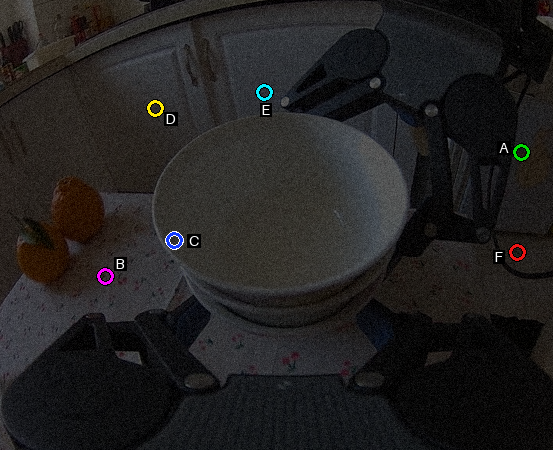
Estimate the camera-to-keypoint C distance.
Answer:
Estimated at 110 millimeters.
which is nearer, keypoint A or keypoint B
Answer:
Looks like keypoint B.
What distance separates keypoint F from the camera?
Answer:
857 millimeters from the camera.
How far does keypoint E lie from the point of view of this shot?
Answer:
It's 814 millimeters away.
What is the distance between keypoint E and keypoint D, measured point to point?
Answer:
The distance is about 414 millimeters.
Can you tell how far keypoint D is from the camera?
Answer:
923 millimeters, roughly.
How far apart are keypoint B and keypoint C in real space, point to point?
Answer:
Roughly 258 millimeters in a straight line.
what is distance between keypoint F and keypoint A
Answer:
That's roughly 425 millimeters.
